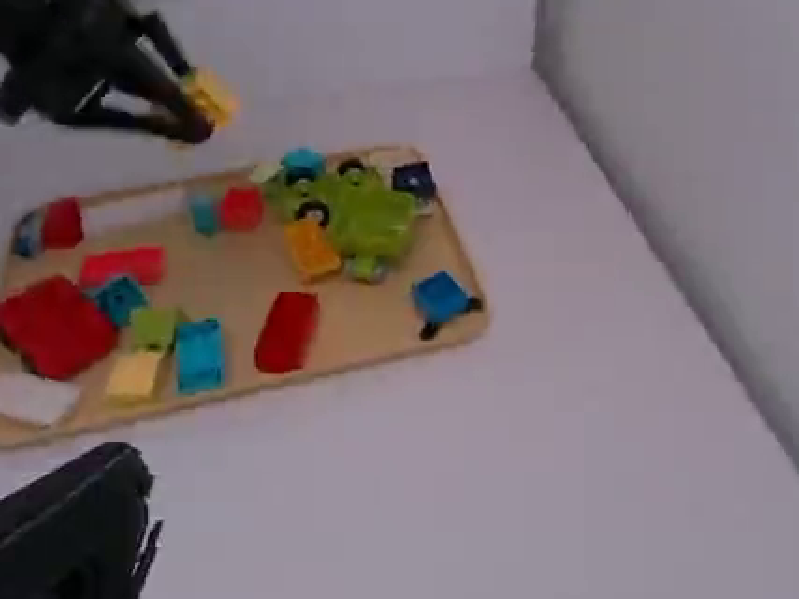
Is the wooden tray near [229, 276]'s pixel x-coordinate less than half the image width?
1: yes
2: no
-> 1: yes
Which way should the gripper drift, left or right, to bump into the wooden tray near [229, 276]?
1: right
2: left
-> 2: left
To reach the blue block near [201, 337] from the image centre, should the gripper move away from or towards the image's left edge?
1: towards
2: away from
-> 1: towards
